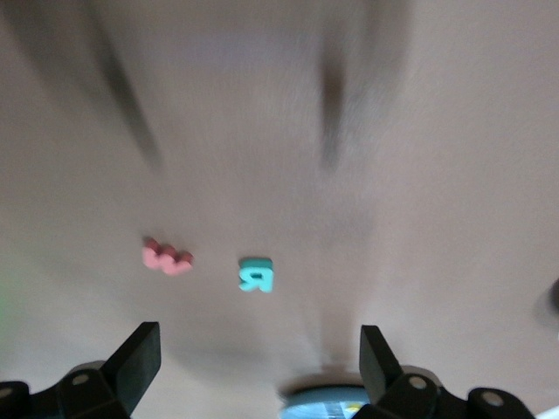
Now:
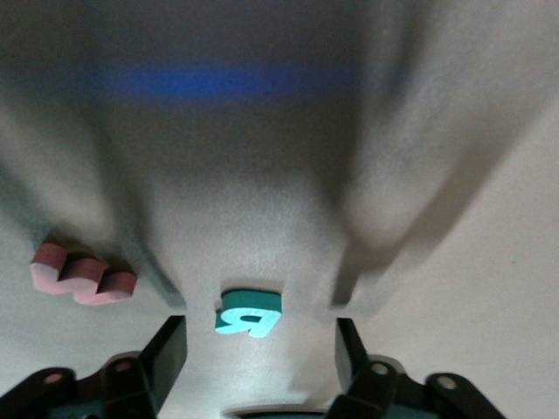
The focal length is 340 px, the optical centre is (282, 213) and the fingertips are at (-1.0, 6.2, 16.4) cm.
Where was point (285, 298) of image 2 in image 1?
[274, 260]
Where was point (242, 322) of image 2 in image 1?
[252, 279]
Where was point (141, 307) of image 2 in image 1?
[198, 276]
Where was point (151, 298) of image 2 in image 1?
[202, 268]
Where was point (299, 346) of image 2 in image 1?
[304, 299]
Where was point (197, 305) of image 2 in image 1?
[227, 270]
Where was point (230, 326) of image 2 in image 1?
[246, 283]
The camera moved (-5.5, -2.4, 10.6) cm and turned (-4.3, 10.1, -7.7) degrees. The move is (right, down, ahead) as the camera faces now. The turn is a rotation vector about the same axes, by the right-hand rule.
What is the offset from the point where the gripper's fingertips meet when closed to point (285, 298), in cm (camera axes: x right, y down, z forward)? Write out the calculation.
Same point in image 1: (274, 260)
Lens distortion: small
Corrected for the turn = (274, 260) rotated by (4.3, -10.1, 7.7) degrees = (209, 229)
Parallax in x = 209 - 285 = -76 px
Pixels from centre = 209 - 282 = -73 px
Depth = (focal length · move right - pixels from centre · move ahead) / parallax = (340 · (-5.5) - (-73) · 10.6) / (-76) = (-1870 - (-773.8)) / (-76) = -1096.2 / (-76) = 14.4 cm
Right of the camera = (x - centre x) · depth / focal length = (285 - 282) · 14.4 / 340 = 0.1 cm
Down from the camera = (y - centre y) · depth / focal length = (298 - 213) · 14.4 / 340 = 3.6 cm
Offset = (right, down, depth) - fingertips = (0.1, 3.6, 14.4) - (-1.0, 6.2, 16.4) = (1.1, -2.6, -2.0) cm
Is that point where the fingertips would close? no
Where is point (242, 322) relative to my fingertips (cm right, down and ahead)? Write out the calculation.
Same point in image 1: (252, 279)
Lens distortion: small
Corrected for the turn = (252, 279) rotated by (4.3, -10.1, 7.7) degrees = (184, 246)
Parallax in y = 246 - 322 = -76 px
Pixels from centre = 246 - 213 = 33 px
Depth = (focal length · move down - pixels from centre · move ahead) / parallax = (340 · (-2.4) - 33 · 10.6) / (-76) = (-816 - 349.8) / (-76) = -1165.8 / (-76) = 15.3 cm
Right of the camera = (x - centre x) · depth / focal length = (242 - 282) · 15.3 / 340 = -1.8 cm
Down from the camera = (y - centre y) · depth / focal length = (322 - 213) · 15.3 / 340 = 4.9 cm
Offset = (right, down, depth) - fingertips = (-1.8, 4.9, 15.3) - (-1.0, 6.2, 16.4) = (-0.8, -1.3, -1.1) cm
Is that point where the fingertips would close? maybe
